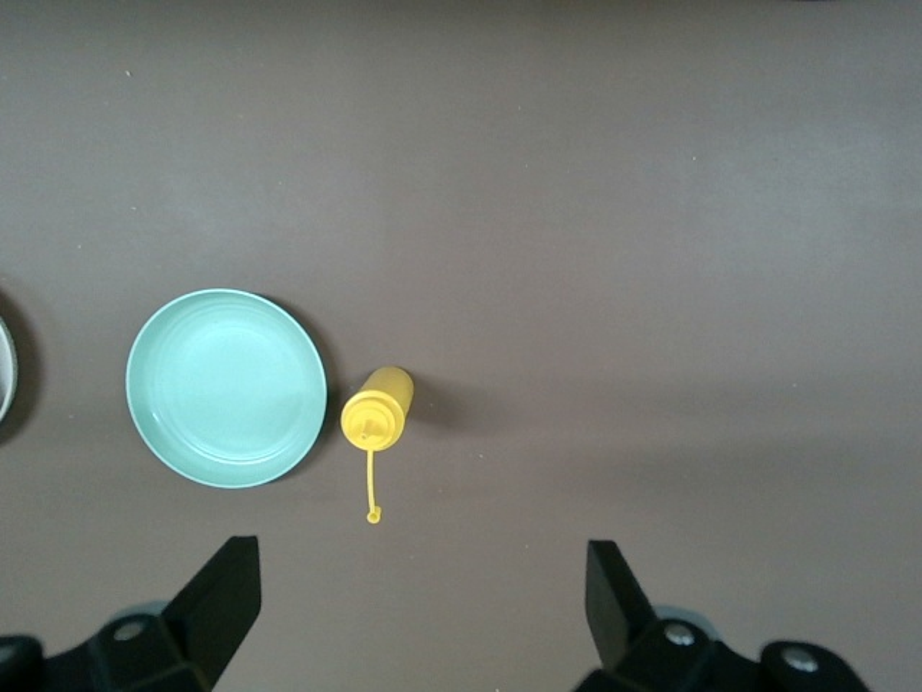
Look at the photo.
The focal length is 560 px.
how far to the squeeze bottle at (378, 410) from the fingertips
(a) 0.368 metres
(b) 0.254 metres
(c) 0.535 metres
Answer: b
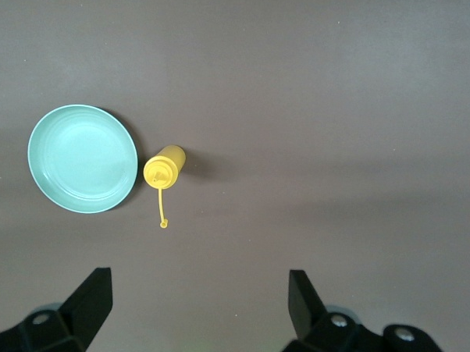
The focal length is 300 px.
how far to the mustard bottle at (165, 168) from the fingertips
(a) 0.258 metres
(b) 0.172 metres
Answer: a
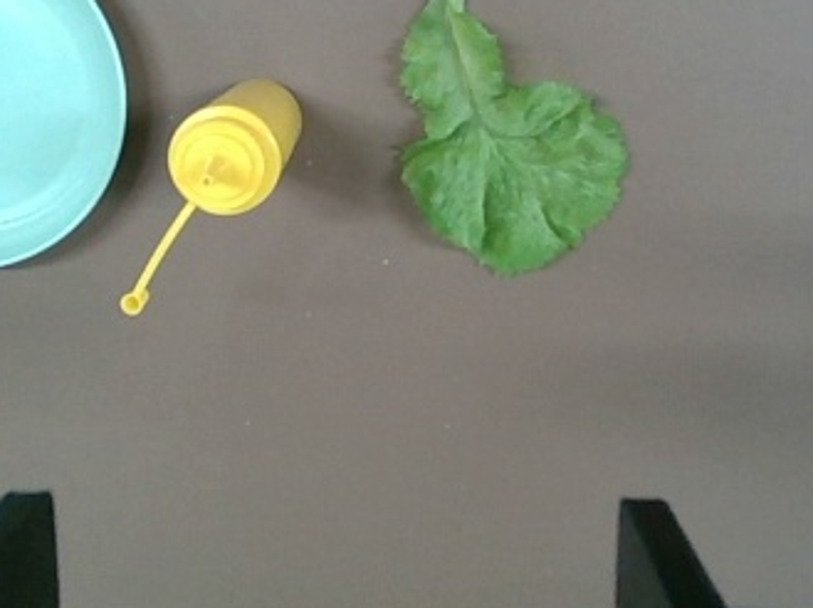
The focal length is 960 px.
how far to the bottle at (233, 152) from the fingertips
(a) 0.124 metres
(b) 0.251 metres
Answer: b
